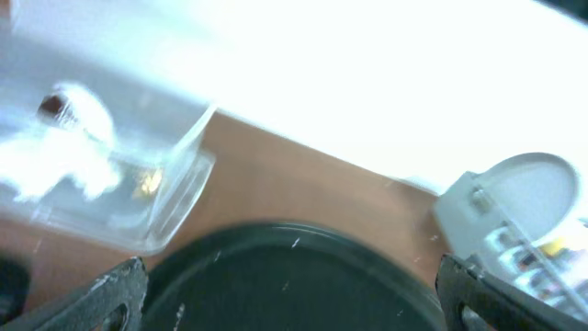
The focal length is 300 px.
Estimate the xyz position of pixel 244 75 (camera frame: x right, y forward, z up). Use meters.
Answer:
(-0.097, 0.575, 0.175)

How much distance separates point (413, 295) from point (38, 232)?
39.2 centimetres

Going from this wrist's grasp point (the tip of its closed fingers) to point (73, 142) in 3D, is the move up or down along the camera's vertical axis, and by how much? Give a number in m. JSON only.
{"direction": "up", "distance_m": 0.059}

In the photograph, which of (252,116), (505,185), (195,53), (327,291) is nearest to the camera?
(327,291)

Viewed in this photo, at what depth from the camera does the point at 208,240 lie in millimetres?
304

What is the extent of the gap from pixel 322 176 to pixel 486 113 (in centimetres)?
35.2

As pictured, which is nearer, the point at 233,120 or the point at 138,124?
the point at 138,124

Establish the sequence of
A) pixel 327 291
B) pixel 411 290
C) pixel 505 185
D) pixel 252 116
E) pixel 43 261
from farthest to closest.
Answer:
pixel 252 116, pixel 505 185, pixel 411 290, pixel 327 291, pixel 43 261

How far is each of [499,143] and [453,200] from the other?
0.590ft

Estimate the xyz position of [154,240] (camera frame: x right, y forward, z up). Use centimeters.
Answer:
(-13.6, 28.8, -7.1)

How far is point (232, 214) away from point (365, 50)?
38.0cm

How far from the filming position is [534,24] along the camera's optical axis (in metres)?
0.501

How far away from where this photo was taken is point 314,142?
63.4cm

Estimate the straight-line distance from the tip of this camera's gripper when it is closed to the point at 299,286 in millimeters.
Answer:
236

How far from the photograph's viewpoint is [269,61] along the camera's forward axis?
1.833 ft

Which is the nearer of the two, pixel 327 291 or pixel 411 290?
pixel 327 291

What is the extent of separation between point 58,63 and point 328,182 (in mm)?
483

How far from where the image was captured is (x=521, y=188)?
1.578 feet

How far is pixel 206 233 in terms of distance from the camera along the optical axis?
0.326 metres

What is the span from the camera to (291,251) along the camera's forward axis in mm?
350

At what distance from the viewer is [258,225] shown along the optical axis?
0.348m

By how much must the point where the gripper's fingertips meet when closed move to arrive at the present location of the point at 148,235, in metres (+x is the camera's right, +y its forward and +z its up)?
(-0.141, 0.193, -0.033)

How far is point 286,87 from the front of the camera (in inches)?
22.93

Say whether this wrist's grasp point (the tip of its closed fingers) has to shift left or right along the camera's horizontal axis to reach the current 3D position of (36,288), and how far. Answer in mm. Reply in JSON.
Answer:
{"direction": "left", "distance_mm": 192}

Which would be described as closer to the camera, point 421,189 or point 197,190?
point 197,190

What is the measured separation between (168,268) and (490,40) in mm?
605

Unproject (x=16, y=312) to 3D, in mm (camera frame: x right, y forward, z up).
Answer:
(-187, 199, -98)
